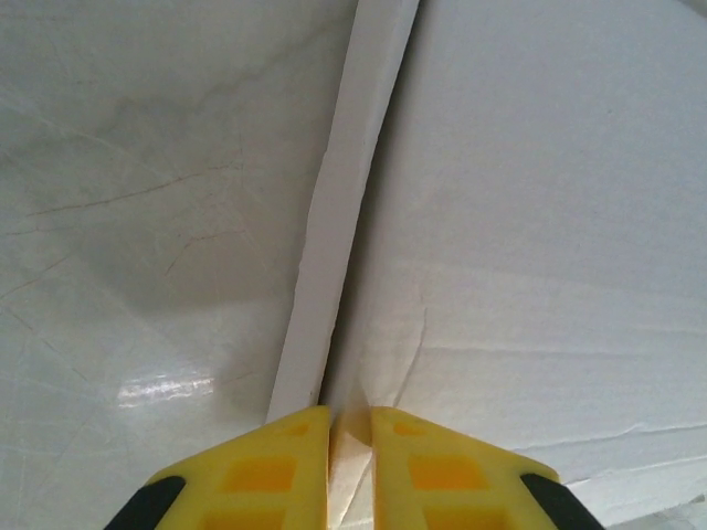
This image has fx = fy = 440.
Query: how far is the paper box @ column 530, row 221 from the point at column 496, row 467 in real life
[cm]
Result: 7.5 cm
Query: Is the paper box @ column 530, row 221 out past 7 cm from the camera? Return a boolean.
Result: true
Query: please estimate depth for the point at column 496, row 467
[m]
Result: 0.065 m
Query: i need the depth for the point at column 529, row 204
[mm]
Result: 118 mm
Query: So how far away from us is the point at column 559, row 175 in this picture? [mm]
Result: 119 mm
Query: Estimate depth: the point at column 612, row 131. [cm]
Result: 12.3 cm
